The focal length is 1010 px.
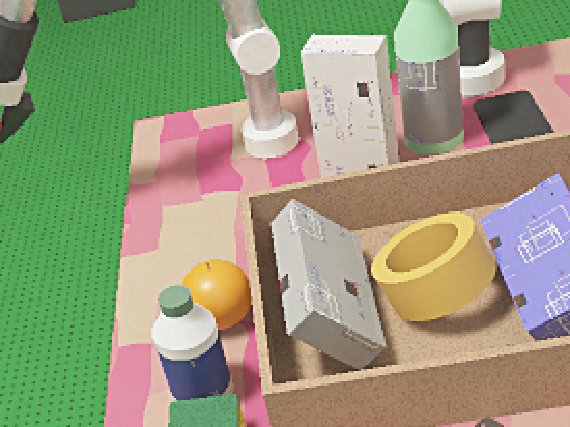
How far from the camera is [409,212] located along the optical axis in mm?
1129

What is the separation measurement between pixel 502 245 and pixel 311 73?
0.287 metres

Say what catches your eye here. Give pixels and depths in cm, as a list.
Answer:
- box (556, 264): 95.9 cm
- bottle (189, 347): 90.2 cm

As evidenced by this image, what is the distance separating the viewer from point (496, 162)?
1102mm

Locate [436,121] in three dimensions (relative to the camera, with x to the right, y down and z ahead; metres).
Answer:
(0.172, -0.106, 1.205)

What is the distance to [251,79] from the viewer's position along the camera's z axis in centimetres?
122.8

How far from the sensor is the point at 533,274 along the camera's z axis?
0.967 m

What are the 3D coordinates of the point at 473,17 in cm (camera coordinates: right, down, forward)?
(22.3, -23.4, 126.2)

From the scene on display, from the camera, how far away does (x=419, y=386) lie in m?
0.873

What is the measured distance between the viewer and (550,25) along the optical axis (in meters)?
2.825

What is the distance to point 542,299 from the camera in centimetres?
94.1

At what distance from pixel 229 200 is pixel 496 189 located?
0.310m

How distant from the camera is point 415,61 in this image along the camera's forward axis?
3.811 ft

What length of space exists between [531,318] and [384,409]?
0.160 m
